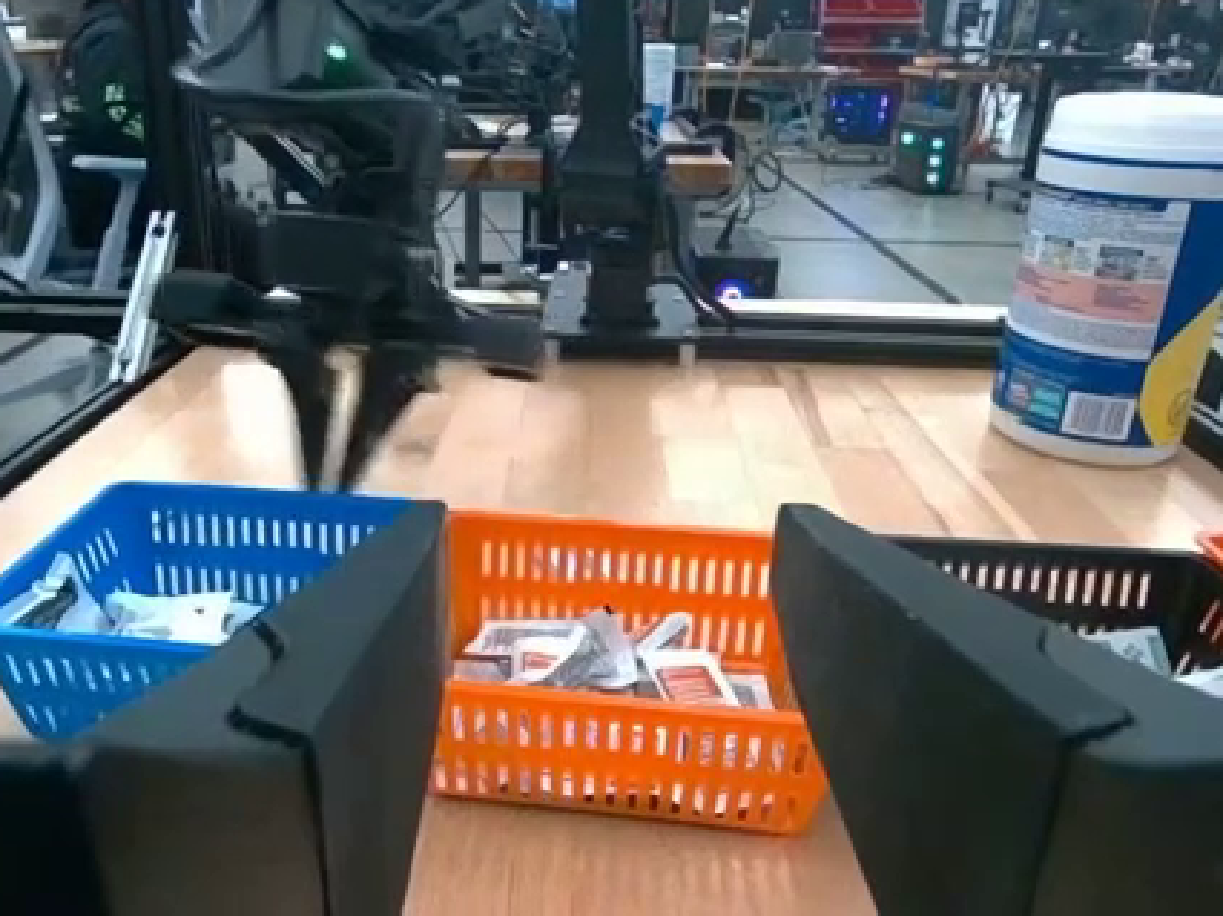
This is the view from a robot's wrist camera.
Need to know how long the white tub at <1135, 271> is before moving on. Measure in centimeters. Roughly 21.1 centimeters
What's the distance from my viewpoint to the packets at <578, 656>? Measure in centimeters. Roughly 33.4 centimeters
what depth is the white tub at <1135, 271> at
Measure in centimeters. Roughly 50.6 centimeters
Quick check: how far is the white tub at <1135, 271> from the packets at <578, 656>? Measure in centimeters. Roughly 39.7 centimeters
